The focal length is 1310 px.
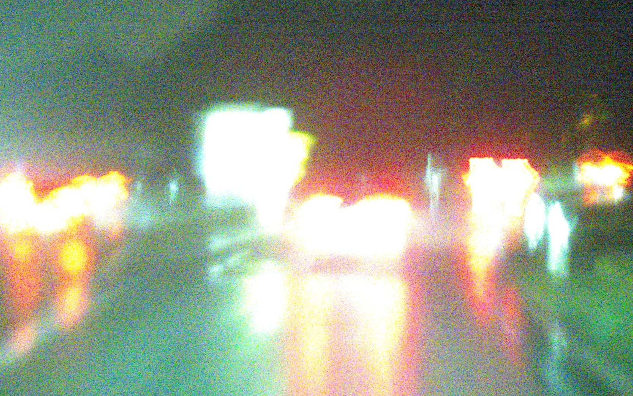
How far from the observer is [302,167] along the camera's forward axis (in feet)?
138

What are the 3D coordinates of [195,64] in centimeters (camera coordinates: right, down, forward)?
(-388, -425, 4194)

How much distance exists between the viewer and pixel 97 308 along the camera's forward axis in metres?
14.6

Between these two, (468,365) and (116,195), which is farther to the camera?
(116,195)

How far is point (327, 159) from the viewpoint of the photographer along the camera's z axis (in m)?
42.2

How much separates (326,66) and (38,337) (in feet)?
101

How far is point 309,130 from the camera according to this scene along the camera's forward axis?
4215 centimetres

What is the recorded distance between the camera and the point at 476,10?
68641 millimetres

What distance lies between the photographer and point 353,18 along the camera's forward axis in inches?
1648

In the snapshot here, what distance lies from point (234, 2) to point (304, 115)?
421 centimetres

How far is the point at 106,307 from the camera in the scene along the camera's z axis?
14672 millimetres

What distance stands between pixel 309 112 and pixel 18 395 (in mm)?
33454

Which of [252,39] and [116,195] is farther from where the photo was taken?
[116,195]

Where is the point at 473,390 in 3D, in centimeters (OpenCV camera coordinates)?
(112, 135, 929)

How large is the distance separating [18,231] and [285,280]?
13004 millimetres

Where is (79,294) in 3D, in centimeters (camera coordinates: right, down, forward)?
(-291, 118, 1605)

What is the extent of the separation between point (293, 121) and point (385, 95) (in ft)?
10.1

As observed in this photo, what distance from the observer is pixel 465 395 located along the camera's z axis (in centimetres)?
914

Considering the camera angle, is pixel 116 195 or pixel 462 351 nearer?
pixel 462 351

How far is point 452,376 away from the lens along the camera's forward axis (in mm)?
9860

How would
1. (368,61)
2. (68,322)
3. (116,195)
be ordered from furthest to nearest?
(116,195) → (368,61) → (68,322)

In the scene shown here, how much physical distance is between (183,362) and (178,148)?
31800mm

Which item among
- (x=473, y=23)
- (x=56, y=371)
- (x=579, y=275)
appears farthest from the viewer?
(x=473, y=23)
